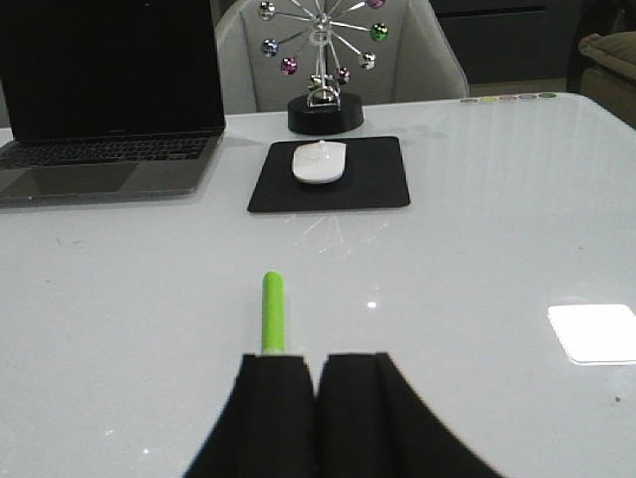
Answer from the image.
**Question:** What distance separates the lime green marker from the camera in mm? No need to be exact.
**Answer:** 410

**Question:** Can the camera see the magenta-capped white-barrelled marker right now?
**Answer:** No.

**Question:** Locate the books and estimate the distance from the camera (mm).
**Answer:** No books in view.

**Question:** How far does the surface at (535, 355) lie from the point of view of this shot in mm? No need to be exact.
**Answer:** 369

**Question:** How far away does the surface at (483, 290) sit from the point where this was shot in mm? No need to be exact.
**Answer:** 435

